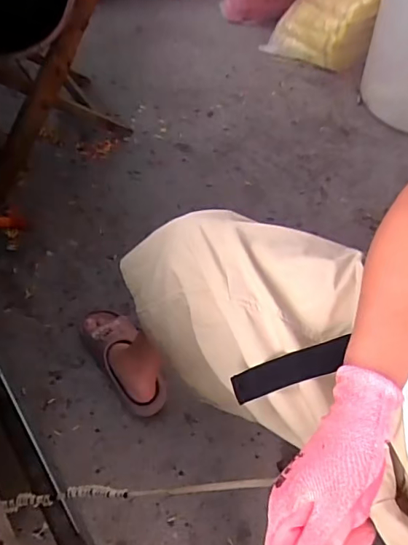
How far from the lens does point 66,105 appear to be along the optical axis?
1.129 metres

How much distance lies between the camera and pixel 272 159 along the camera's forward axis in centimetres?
127.9

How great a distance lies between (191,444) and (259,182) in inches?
26.11

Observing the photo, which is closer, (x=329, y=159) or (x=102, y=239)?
(x=102, y=239)

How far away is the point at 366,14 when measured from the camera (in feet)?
4.313

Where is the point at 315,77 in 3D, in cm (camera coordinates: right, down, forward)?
(31.4, -54.1, 140.1)

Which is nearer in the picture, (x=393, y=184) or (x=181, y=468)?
(x=181, y=468)

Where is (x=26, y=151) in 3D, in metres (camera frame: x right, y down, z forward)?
(-0.416, -0.282, 1.217)

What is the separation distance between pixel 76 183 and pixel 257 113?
0.506 metres

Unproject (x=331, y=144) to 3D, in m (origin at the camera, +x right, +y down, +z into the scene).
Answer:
(0.337, -0.333, 1.301)

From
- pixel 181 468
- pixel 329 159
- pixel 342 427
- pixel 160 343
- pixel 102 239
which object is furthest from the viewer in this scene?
pixel 329 159

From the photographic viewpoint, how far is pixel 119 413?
932mm

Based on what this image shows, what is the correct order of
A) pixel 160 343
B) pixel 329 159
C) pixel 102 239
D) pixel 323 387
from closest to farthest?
1. pixel 323 387
2. pixel 160 343
3. pixel 102 239
4. pixel 329 159

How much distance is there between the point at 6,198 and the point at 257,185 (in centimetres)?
60.6

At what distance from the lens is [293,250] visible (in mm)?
563

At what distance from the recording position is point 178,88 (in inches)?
53.85

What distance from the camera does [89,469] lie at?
0.866 meters

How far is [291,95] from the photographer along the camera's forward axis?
1377mm

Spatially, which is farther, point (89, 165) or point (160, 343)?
point (89, 165)

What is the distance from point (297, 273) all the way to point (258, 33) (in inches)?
45.26

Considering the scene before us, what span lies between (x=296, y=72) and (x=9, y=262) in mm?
917

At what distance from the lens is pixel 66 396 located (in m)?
0.950

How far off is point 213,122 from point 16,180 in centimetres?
51.4
